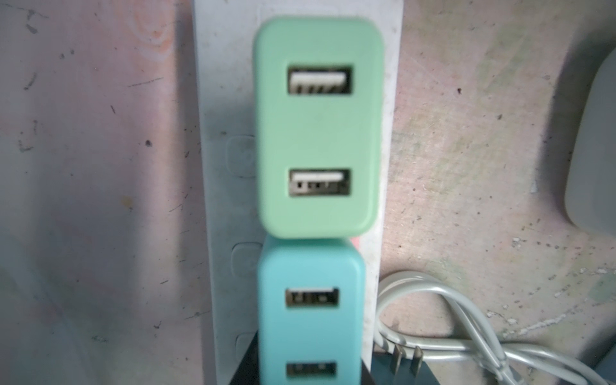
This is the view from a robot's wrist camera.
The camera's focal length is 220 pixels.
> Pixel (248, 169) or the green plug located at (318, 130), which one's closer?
the green plug located at (318, 130)
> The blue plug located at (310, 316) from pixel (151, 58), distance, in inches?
5.3 in
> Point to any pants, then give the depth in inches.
I can't see the pants here.
